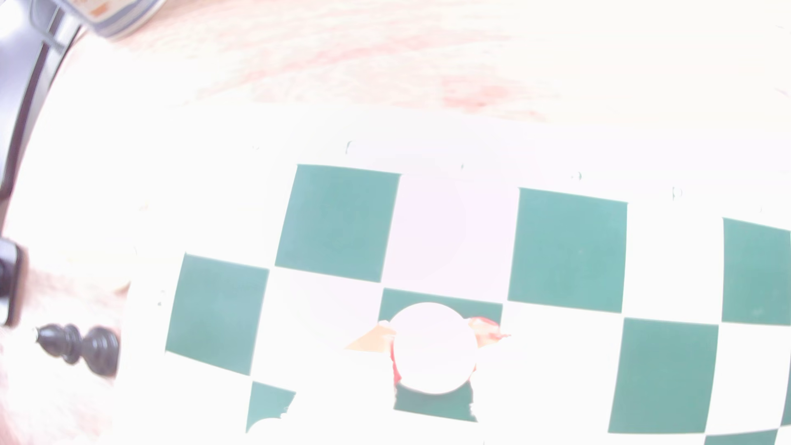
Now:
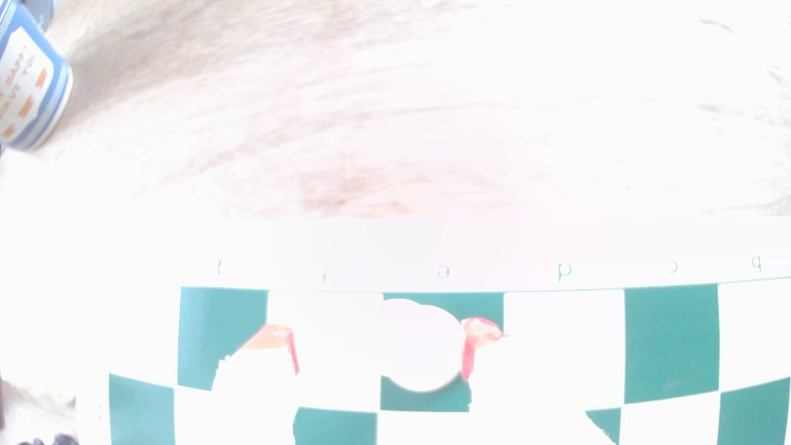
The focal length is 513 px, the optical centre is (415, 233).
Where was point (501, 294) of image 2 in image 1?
[624, 204]
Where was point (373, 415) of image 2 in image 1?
[499, 306]
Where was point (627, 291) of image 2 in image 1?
[723, 220]
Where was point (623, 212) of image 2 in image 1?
[720, 155]
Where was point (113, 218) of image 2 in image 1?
[220, 99]
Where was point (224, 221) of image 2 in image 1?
[356, 107]
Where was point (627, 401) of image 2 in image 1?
[724, 320]
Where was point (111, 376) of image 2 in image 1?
[187, 256]
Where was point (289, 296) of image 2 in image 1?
[422, 182]
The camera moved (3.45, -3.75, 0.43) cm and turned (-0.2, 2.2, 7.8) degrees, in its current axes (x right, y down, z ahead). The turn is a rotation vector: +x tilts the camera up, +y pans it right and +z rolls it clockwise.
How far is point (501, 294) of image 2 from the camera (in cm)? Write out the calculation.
In image 1: (624, 204)
Lens distortion: too large to triangulate
Estimated depth ≈ 15.4 cm
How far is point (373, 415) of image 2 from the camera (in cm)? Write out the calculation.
In image 1: (499, 306)
Lens distortion: too large to triangulate
Estimated depth ≈ 14.8 cm
